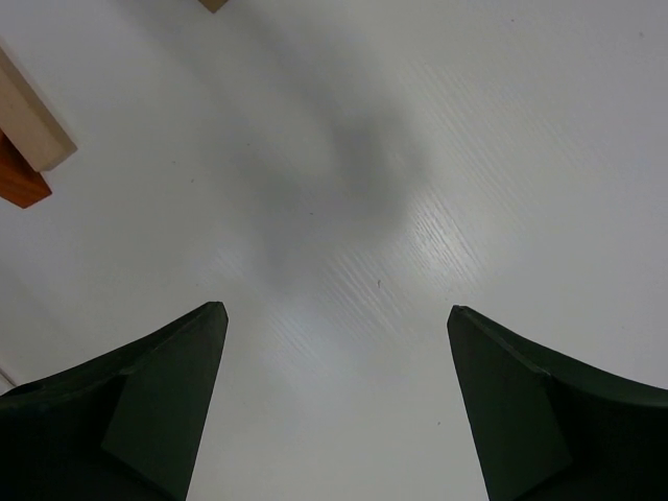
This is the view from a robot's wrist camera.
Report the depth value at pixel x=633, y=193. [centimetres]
About 28.8 centimetres.
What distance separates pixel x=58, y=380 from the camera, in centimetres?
About 8.0 centimetres.
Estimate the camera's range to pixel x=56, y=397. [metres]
About 0.066 metres.
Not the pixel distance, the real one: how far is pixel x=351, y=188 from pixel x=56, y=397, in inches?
About 9.8 inches.
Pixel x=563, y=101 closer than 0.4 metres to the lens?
Yes.
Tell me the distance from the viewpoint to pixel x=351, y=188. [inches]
About 11.7 inches.
